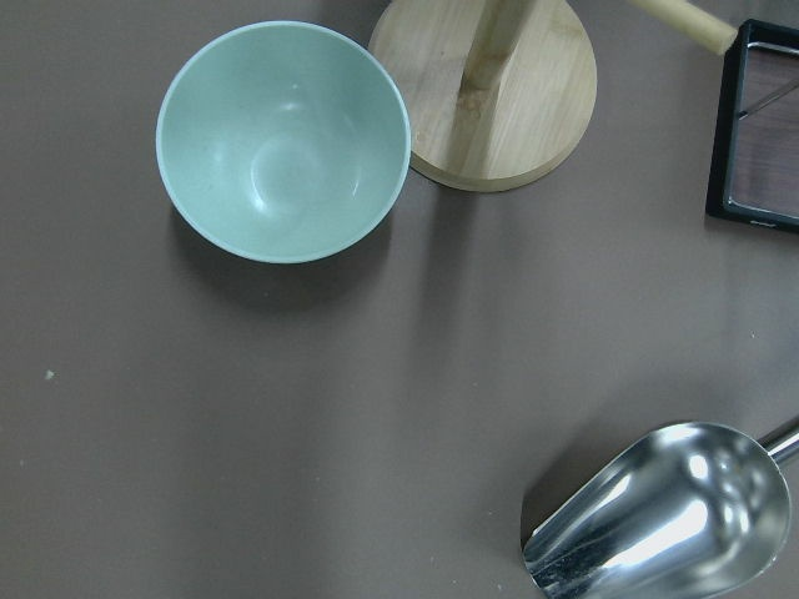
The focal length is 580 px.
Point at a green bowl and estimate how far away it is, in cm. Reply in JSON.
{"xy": [281, 136], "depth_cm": 35.7}
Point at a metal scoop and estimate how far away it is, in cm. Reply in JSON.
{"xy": [662, 512], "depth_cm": 33.4}
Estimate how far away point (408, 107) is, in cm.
36.6
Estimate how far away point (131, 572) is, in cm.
33.3
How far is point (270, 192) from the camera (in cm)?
35.4
